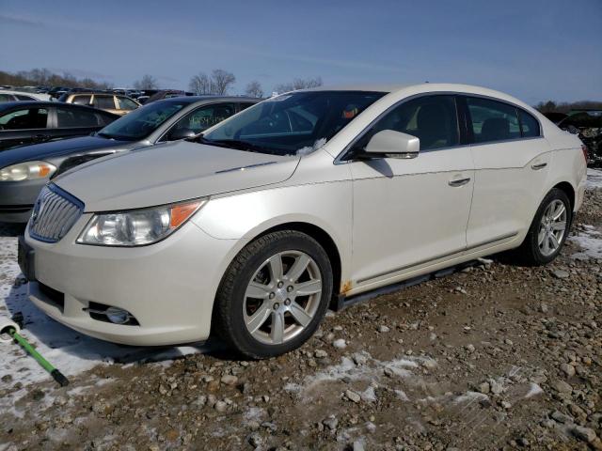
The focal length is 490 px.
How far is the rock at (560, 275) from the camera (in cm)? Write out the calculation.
Endpoints: (551, 273), (569, 274)
Physical size ≈ 15.8 cm
Size in pixels = sqrt((569 - 551)^2 + (274 - 273)^2) = 18 px
Distance from the camera = focal length * physical size / size in pixels = 490 * 15.8 / 18 = 430.1 cm
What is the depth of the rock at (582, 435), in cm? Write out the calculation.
Endpoints: (572, 428), (597, 438)
Physical size ≈ 12.4 cm
Size in pixels = sqrt((597 - 572)^2 + (438 - 428)^2) = 27 px
Distance from the camera = focal length * physical size / size in pixels = 490 * 12.4 / 27 = 225.0 cm
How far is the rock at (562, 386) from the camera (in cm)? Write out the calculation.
Endpoints: (552, 381), (571, 392)
Physical size ≈ 11.8 cm
Size in pixels = sqrt((571 - 552)^2 + (392 - 381)^2) = 22 px
Distance from the camera = focal length * physical size / size in pixels = 490 * 11.8 / 22 = 262.8 cm
